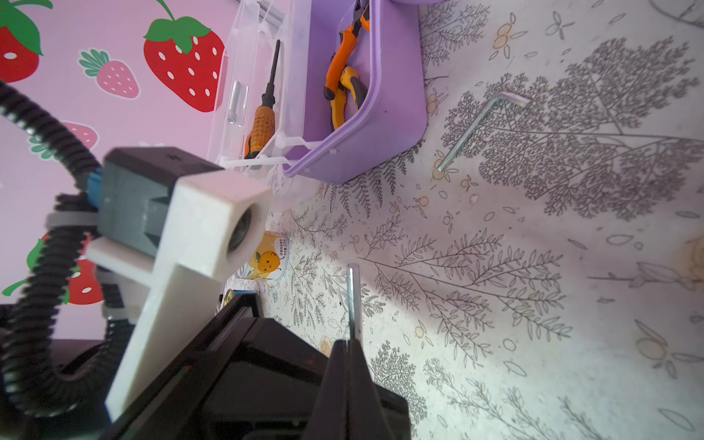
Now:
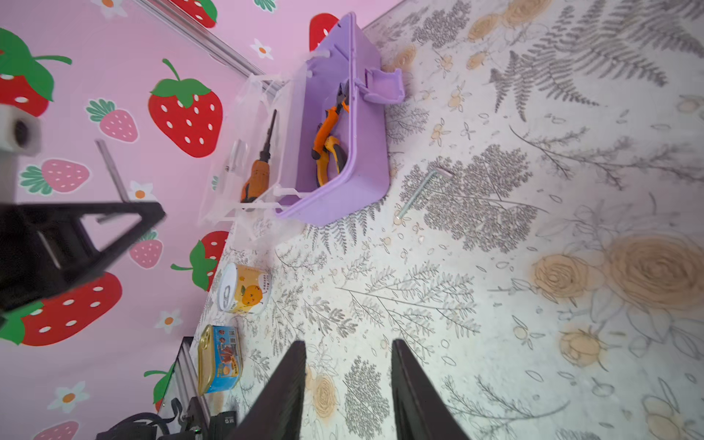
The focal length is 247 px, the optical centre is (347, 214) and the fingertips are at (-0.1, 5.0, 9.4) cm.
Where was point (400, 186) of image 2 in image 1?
[442, 126]
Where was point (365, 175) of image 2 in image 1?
[391, 113]
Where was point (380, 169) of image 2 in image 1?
[413, 103]
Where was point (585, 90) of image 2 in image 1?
out of view
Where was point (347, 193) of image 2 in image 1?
[368, 139]
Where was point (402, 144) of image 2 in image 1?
[445, 64]
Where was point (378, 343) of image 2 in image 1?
[412, 329]
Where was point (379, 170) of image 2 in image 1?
[412, 104]
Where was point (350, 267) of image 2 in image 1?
[375, 233]
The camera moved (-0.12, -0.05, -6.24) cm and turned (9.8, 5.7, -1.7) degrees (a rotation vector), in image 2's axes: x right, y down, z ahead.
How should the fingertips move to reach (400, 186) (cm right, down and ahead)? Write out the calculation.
Same point in image 1: (442, 126)
Lens distortion: small, but non-square pixels can throw off triangulation
Estimated depth ≈ 28.4 cm
Right of the camera ≈ 6.0 cm
Down from the camera ≈ -2.9 cm
Offset = (right, down, depth) - fingertips = (6.0, -2.9, 28.4) - (-0.1, 5.0, 9.4) = (6.1, -7.9, 19.0) cm
Would closing now pinch that exact spot? no
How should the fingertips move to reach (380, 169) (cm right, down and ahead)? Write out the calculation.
Same point in image 1: (413, 103)
Lens distortion: small, but non-square pixels can throw off triangulation
Estimated depth ≈ 28.2 cm
Right of the camera ≈ 3.7 cm
Down from the camera ≈ -4.8 cm
Offset = (right, down, depth) - fingertips = (3.7, -4.8, 28.2) - (-0.1, 5.0, 9.4) = (3.8, -9.8, 18.8) cm
Would closing now pinch that exact spot? no
